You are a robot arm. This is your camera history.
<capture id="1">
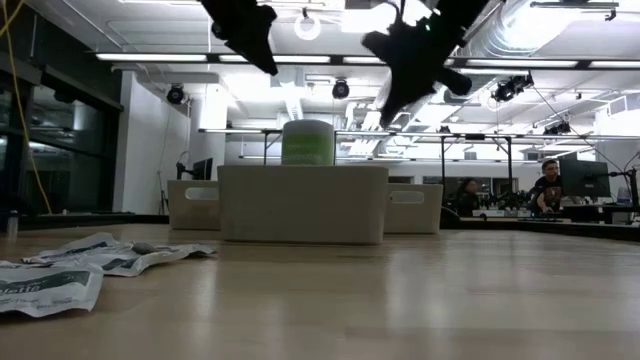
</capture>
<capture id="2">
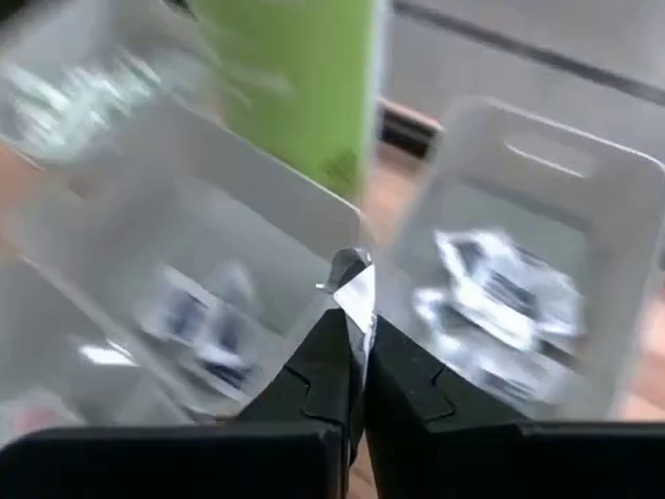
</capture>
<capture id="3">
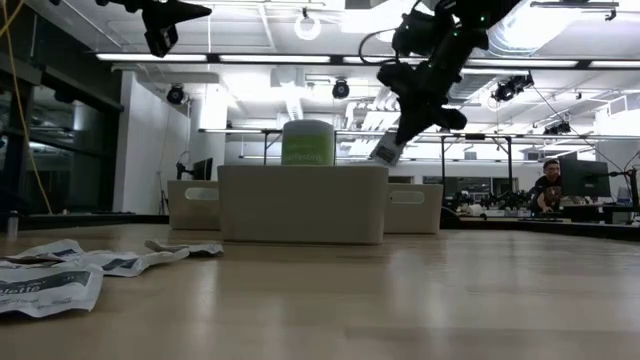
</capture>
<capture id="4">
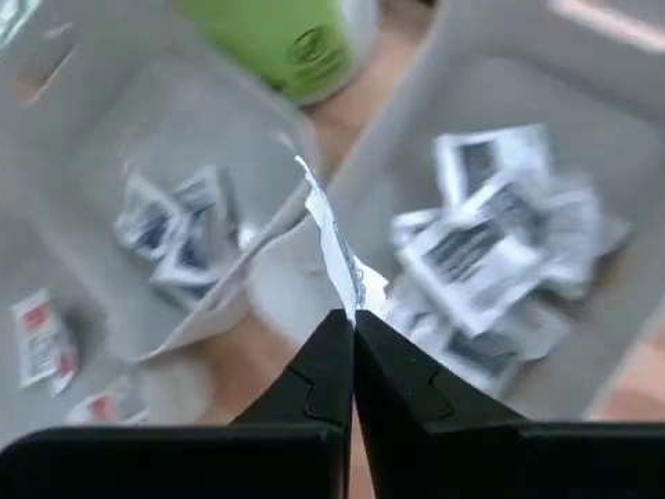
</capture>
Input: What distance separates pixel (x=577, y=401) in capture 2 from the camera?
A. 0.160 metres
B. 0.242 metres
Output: B.
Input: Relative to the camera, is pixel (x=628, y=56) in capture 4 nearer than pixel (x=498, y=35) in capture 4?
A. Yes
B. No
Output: A.
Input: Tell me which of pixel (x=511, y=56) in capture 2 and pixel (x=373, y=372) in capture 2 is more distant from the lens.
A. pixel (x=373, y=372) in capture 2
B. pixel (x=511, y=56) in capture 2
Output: B.
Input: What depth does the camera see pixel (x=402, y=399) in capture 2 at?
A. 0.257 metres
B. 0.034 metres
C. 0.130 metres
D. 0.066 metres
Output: D.
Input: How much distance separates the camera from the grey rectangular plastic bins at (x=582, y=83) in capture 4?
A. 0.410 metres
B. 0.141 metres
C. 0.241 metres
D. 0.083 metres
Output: C.
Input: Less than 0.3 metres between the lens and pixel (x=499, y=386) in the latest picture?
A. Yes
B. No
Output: A.
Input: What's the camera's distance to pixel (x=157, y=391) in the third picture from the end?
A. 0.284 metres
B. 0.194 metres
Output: A.
